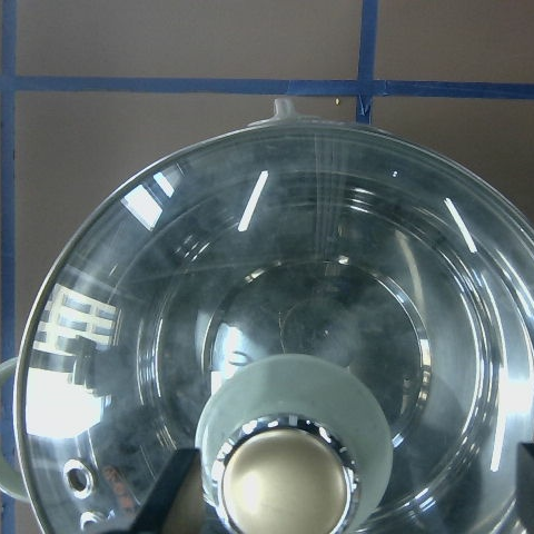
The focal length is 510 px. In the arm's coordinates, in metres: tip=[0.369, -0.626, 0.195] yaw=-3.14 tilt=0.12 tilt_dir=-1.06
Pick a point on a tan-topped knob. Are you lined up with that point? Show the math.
Tan-topped knob: at (283, 482)
Where the gripper would land: (355, 456)
Offset right in the image ≈ -0.021 m
Offset up in the image ≈ -0.004 m
Image right, in the arm's axes = (cos(yaw), sin(yaw)) = (cos(-3.14), sin(-3.14)) = (-1.000, -0.002)
Image up, in the arm's axes = (-sin(yaw), cos(yaw)) = (0.002, -1.000)
Move = offset right × image right + offset up × image up = -0.021 × (-1.000, -0.002) + (-0.004) × (0.002, -1.000) = (0.021, 0.004) m
Target = tip + move = (0.369, -0.626) + (0.021, 0.004) = (0.390, -0.622) m
Length of the move = √(0.021² + 0.004²) = 0.021 m
Lined up (within 0.02 m)? 0.021 ≥ 0.02, so no
